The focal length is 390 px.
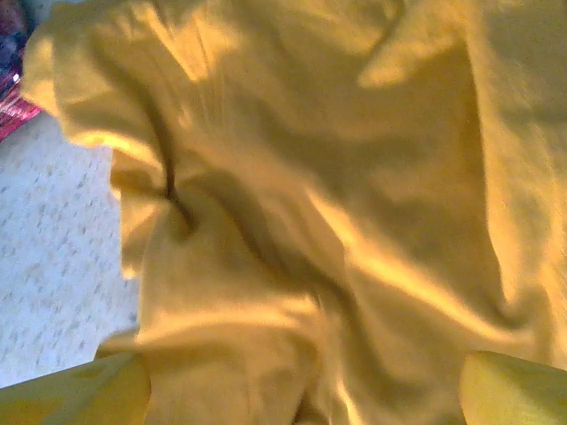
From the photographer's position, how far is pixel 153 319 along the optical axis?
5.97 inches

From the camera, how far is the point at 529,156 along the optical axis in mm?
119

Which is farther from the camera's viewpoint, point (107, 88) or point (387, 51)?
point (107, 88)

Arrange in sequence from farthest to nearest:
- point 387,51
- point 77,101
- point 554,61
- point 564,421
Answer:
point 77,101 → point 387,51 → point 554,61 → point 564,421

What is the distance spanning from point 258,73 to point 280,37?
0.017m

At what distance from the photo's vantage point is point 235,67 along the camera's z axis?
0.163 metres

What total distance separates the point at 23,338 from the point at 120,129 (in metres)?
0.146

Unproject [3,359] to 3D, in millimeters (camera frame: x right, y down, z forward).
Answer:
(-163, 86, 229)

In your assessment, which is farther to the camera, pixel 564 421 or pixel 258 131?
pixel 258 131

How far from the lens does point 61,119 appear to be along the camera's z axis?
0.532 ft

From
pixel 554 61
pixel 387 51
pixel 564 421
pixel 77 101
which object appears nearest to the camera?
pixel 564 421

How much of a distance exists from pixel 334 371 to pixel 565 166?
110mm

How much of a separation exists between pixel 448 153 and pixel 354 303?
0.067 meters

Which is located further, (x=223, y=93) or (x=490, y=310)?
(x=223, y=93)

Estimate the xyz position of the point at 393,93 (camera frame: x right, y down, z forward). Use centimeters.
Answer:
(4.0, -4.3, 14.2)

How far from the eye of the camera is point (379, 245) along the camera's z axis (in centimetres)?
14.2

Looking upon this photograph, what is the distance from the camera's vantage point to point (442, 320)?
14.4 centimetres

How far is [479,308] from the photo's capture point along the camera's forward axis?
13.7 cm

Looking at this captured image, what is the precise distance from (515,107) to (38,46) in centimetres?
18.1

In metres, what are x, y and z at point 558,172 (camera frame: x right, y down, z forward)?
(0.084, -0.012, 0.117)

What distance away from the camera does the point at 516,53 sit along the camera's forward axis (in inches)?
4.67

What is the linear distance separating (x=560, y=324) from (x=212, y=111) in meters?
0.155

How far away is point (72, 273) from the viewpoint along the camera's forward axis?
211 millimetres
